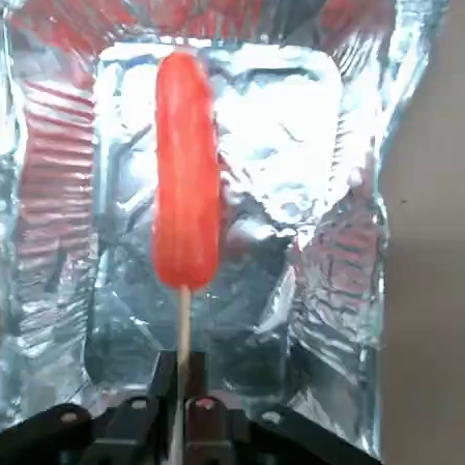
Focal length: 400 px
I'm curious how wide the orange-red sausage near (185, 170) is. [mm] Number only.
25
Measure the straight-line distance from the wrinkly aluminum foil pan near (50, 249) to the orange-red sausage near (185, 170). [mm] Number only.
64
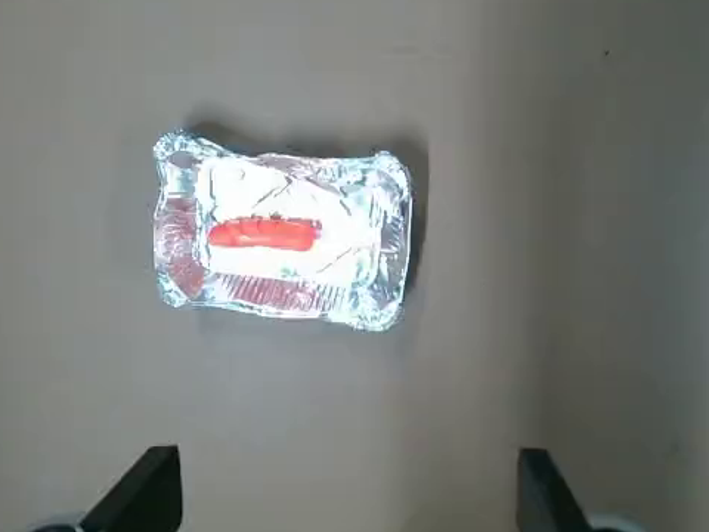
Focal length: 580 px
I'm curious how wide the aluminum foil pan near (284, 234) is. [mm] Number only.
144
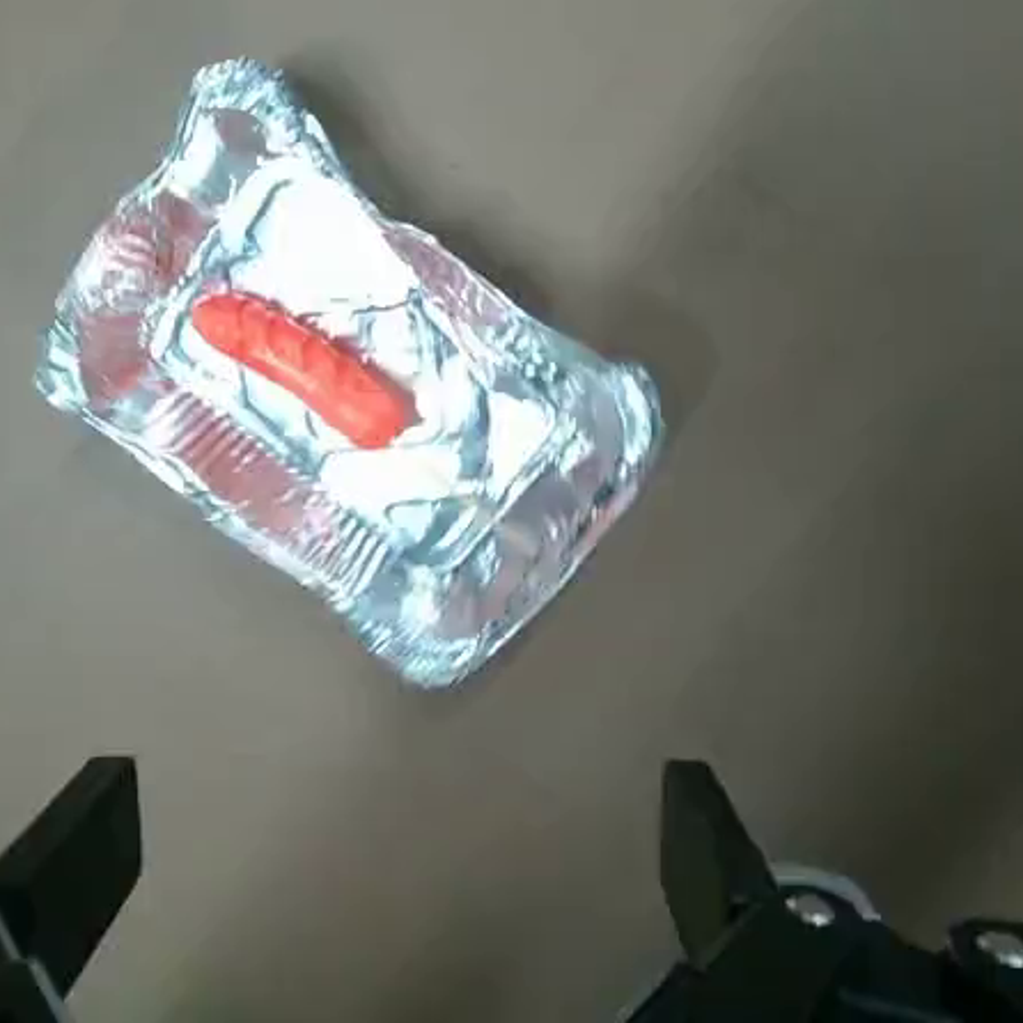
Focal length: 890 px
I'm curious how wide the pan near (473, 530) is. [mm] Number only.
145
